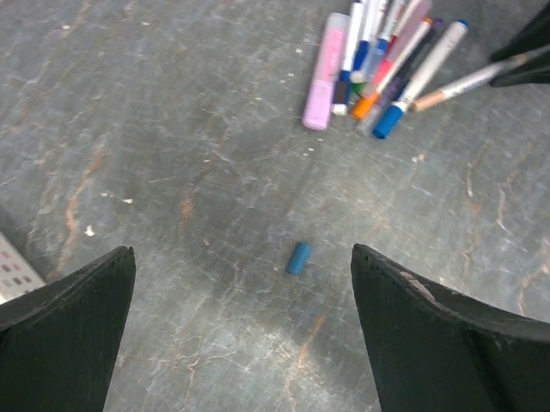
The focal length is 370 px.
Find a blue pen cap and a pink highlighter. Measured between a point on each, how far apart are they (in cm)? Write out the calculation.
Blue pen cap: pixel (302, 251), depth ≈ 35.4 cm
Pink highlighter: pixel (317, 112), depth ≈ 34.9 cm
Difference in the image plane ≈ 13.2 cm
Depth difference = 35.4 - 34.9 = 0.5 cm
Straight-line distance = √(difference in the image plane² + depth difference²) = √(13.2² + 0.5²) = 13.2 cm
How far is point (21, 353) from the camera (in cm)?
7.4
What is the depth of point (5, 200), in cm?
35.8
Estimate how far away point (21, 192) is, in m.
0.358
